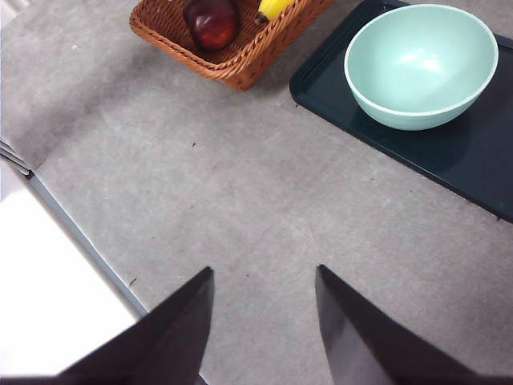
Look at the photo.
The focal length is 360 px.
If air were blown at the teal bowl at (421, 62) from the outside inward toward the photo's middle, which way would the teal bowl at (421, 62) be pushed, right or left?
left
If I push the teal bowl at (421, 62) from its right side, will it move toward the centre or away from the centre of the photo?
toward the centre
